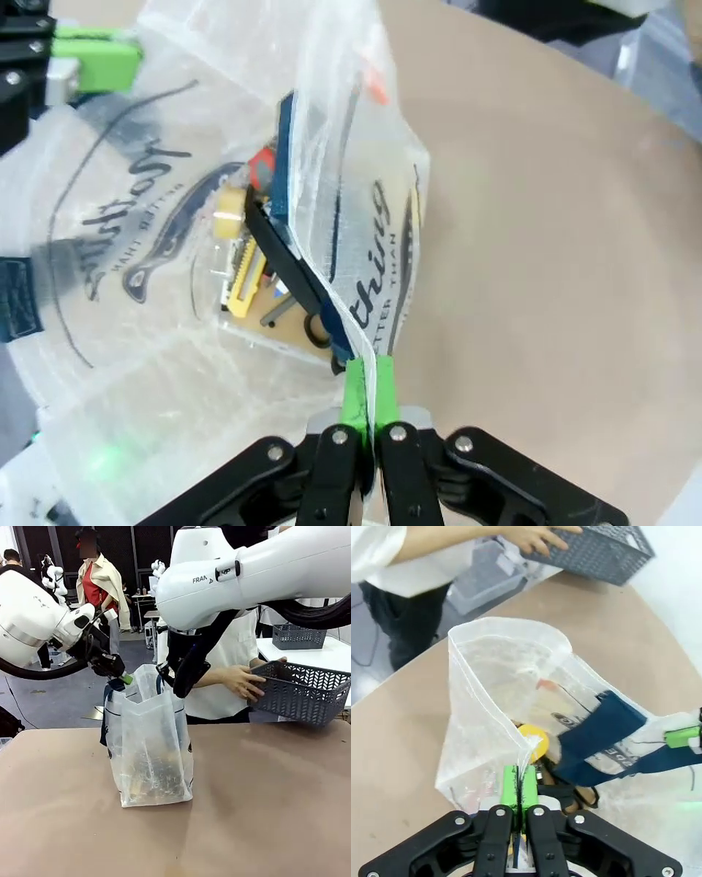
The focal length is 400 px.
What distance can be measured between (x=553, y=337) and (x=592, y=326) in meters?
0.049

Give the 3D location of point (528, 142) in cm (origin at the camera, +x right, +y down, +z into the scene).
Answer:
(17.8, -13.2, 37.0)

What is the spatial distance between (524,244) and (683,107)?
126.4 centimetres

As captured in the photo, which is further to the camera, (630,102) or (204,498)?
(630,102)

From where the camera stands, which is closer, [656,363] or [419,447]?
[419,447]

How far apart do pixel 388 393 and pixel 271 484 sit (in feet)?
0.153

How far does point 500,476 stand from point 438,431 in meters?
0.359

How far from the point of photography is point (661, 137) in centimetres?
34.7

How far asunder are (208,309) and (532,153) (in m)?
0.367

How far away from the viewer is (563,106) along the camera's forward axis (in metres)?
0.360

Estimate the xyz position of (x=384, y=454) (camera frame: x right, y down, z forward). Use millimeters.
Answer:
(7, 45, 89)

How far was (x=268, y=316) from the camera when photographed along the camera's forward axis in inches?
15.31

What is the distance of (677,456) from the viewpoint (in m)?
0.378

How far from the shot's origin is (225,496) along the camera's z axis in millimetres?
78

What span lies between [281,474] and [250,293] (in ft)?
1.006

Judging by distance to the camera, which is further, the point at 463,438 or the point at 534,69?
the point at 534,69

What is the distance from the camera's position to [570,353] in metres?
0.386

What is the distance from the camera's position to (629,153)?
14.00 inches

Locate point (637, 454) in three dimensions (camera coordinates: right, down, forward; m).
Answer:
(0.364, 0.239, 0.385)

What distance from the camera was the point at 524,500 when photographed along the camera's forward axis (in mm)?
72

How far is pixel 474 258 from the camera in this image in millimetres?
388
